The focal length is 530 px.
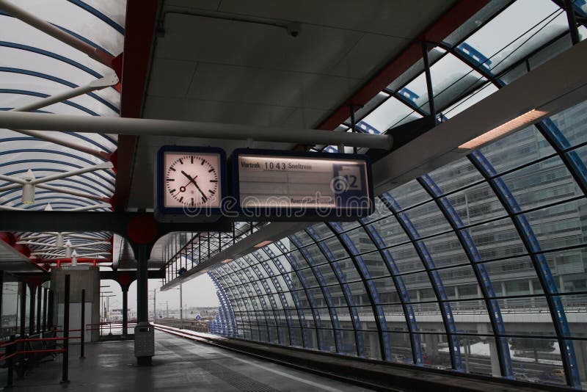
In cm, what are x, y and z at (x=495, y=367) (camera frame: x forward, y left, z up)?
(1588, -601, -509)

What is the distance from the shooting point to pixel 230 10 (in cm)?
735

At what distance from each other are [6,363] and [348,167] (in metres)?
11.8

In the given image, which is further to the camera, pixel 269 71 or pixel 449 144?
pixel 269 71

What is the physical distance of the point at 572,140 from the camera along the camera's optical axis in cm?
1266

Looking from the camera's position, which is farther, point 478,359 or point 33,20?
point 478,359

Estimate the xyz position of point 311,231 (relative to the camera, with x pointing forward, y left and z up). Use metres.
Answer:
(22.38, -0.75, -1.49)

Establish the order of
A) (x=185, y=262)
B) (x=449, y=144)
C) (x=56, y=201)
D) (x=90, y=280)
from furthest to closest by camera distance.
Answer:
(x=185, y=262) > (x=90, y=280) > (x=56, y=201) > (x=449, y=144)

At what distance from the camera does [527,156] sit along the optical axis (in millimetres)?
14492

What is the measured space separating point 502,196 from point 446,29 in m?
5.36

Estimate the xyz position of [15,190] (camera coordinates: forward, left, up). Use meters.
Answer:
(22.59, 11.74, 0.23)

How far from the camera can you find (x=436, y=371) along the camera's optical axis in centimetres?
1402

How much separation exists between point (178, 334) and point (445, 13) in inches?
1671

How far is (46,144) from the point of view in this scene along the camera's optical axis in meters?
16.8

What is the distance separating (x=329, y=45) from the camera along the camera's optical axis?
8.54 meters

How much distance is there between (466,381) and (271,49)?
28.1 feet

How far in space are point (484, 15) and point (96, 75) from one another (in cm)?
765

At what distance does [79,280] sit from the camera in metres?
35.2

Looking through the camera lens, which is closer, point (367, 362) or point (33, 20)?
point (33, 20)

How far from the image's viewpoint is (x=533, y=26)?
960 cm

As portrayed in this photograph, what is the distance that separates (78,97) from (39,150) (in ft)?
17.1

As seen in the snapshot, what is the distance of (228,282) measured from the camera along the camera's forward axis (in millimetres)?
43781

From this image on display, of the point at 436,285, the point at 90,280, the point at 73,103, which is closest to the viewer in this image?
the point at 73,103
